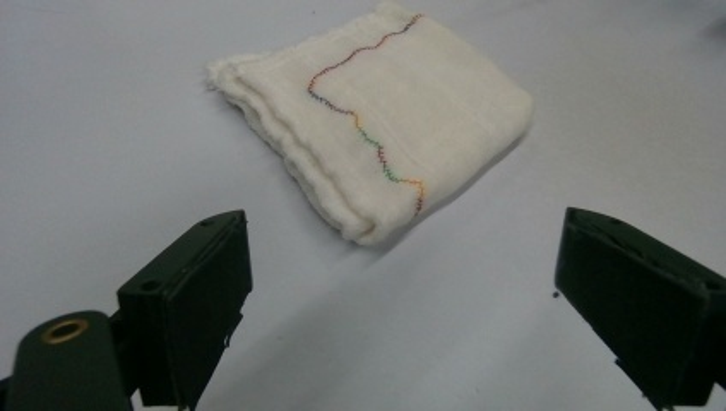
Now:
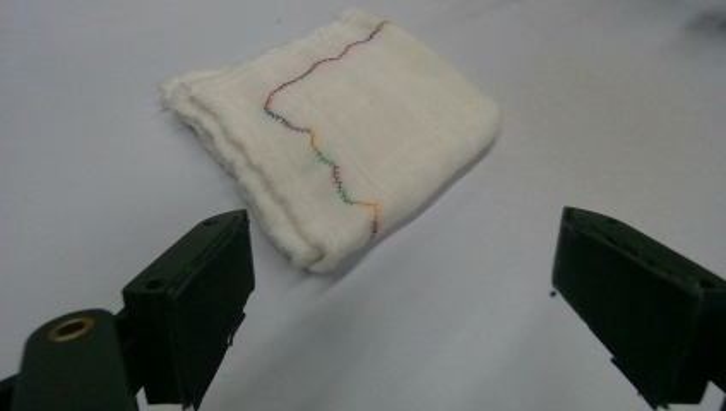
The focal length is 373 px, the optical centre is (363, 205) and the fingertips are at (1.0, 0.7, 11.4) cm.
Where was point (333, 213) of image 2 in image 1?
[379, 189]
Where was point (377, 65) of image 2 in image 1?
[414, 55]
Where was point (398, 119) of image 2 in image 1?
[437, 104]
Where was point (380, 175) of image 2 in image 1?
[424, 156]
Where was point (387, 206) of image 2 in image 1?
[431, 184]
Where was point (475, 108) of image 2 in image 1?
[510, 98]
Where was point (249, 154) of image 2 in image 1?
[296, 132]
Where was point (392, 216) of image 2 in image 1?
[436, 194]
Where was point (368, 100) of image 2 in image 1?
[408, 86]
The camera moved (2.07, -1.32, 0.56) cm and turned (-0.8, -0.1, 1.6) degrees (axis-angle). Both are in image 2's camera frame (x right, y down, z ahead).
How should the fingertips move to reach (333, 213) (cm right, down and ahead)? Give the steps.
Match in image 1: (379, 189)
Lens distortion: small
With the camera's turn undone = (379, 189) rotated by (0.8, 0.1, -1.6) degrees = (379, 183)
Parallax in x = 379 - 333 = 46 px
Pixels from centre = 379 - 363 = 16 px
Depth = (focal length · move right - pixels from centre · move ahead) / parallax = (373 · 2.07 - 16 · 0.56) / 46 = (772.11 - 8.96) / 46 = 763.15 / 46 = 16.6 cm
Right of the camera = (x - centre x) · depth / focal length = (333 - 363) · 16.6 / 373 = -1.3 cm
Down from the camera = (y - centre y) · depth / focal length = (213 - 205) · 16.6 / 373 = 0.4 cm
From the fingertips = (right, down, depth) - fingertips = (-1.3, 0.4, 16.6) - (1.0, 0.7, 11.4) = (-2.3, -0.3, 5.2) cm
If I closed now, would that point be between the fingertips? no
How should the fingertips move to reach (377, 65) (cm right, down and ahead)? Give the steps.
Match in image 1: (414, 55)
Lens distortion: small
With the camera's turn undone = (414, 55) rotated by (0.8, 0.1, -1.6) degrees = (411, 47)
Parallax in x = 411 - 377 = 34 px
Pixels from centre = 411 - 363 = 48 px
Depth = (focal length · move right - pixels from centre · move ahead) / parallax = (373 · 2.07 - 48 · 0.56) / 34 = (772.11 - 26.88) / 34 = 745.23 / 34 = 21.9 cm
Right of the camera = (x - centre x) · depth / focal length = (377 - 363) · 21.9 / 373 = 0.8 cm
Down from the camera = (y - centre y) · depth / focal length = (65 - 205) · 21.9 / 373 = -8.2 cm
From the fingertips = (right, down, depth) - fingertips = (0.8, -8.2, 21.9) - (1.0, 0.7, 11.4) = (-0.2, -8.9, 10.5) cm
If I closed now, would that point be between the fingertips? no
